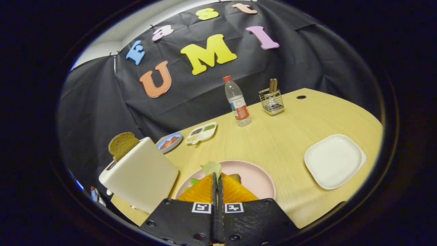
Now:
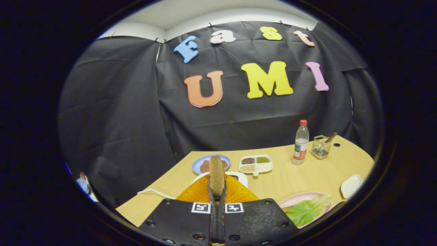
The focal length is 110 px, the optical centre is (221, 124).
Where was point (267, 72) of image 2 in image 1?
[205, 47]
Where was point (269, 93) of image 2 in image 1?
[212, 64]
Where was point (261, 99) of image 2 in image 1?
[207, 72]
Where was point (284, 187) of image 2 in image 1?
[219, 152]
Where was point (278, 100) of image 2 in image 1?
[223, 68]
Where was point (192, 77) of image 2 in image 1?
[145, 74]
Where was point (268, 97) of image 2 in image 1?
[213, 68]
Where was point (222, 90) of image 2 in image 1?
[170, 75]
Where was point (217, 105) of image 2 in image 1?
[170, 90]
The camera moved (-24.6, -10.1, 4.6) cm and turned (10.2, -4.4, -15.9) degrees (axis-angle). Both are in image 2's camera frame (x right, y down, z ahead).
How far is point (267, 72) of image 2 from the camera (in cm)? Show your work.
Same point in image 1: (205, 47)
Lens distortion: too large to triangulate
Estimated depth ≈ 69.6 cm
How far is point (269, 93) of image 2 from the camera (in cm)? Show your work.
Same point in image 1: (212, 64)
Lens distortion: too large to triangulate
Estimated depth ≈ 72.6 cm
